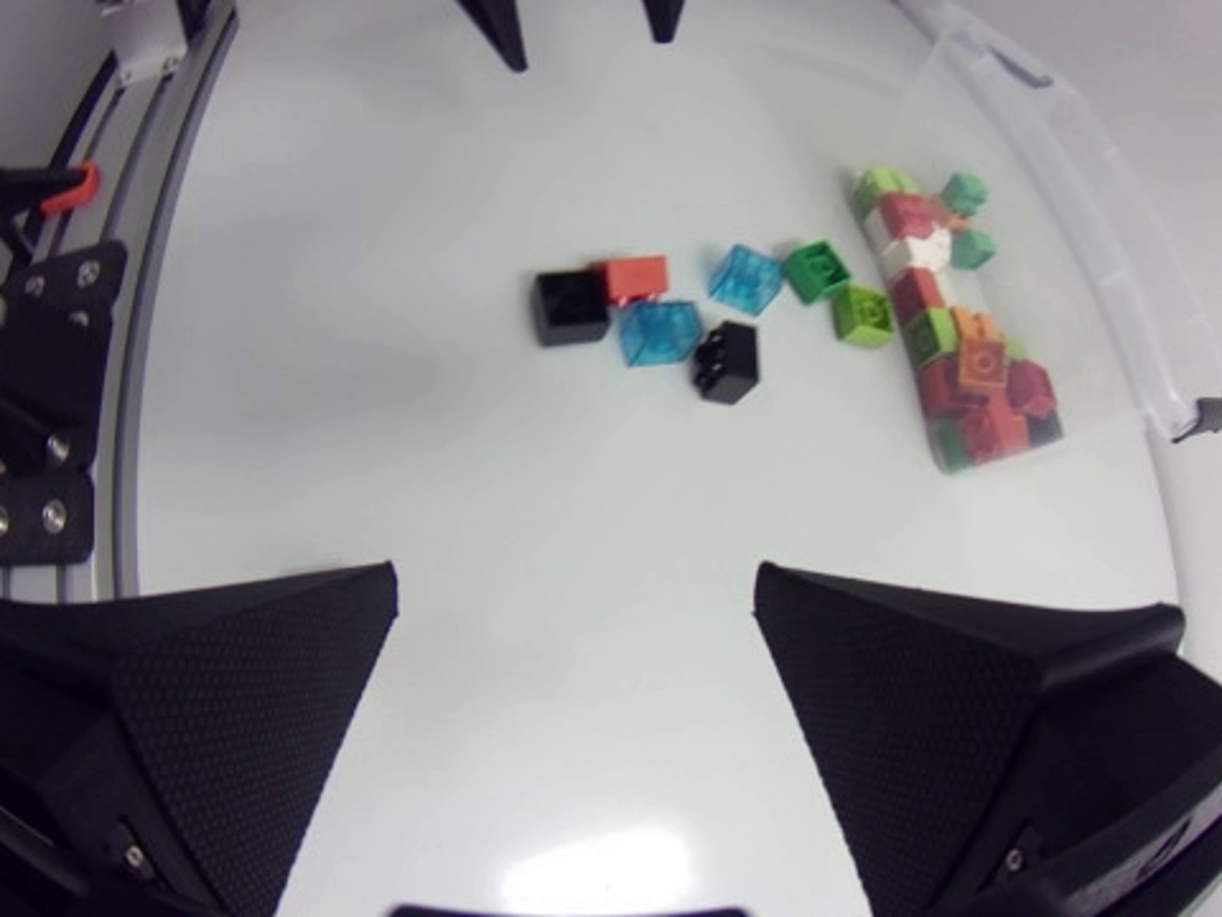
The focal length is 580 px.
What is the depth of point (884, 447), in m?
0.317
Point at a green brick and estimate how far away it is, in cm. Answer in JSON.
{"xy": [864, 319], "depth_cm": 32.3}
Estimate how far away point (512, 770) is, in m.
0.219
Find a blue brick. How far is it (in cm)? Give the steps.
Position in the image: (660, 332)
Edge pixels: (619, 333), (701, 333)
Apparent size = 701 − 619 = 82 px
True size ≈ 4.0 cm
Distance = focal length × true size ÷ apparent size = 580 × 4.0 ÷ 82 = 28.3 cm
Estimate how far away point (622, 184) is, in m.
0.339
